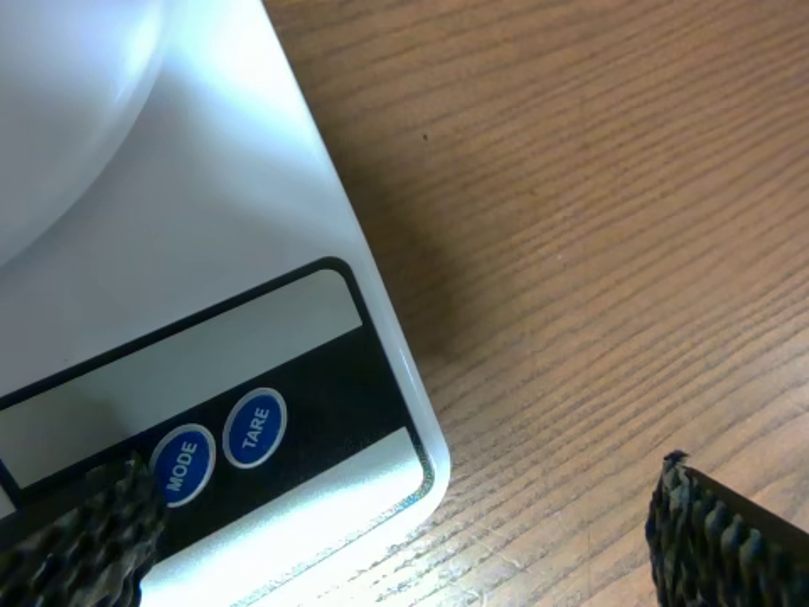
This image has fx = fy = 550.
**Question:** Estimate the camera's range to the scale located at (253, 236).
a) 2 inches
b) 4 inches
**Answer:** b) 4 inches

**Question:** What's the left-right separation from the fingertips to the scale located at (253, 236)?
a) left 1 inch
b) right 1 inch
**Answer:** a) left 1 inch

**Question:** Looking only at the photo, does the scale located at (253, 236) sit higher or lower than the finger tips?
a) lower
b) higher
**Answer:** b) higher

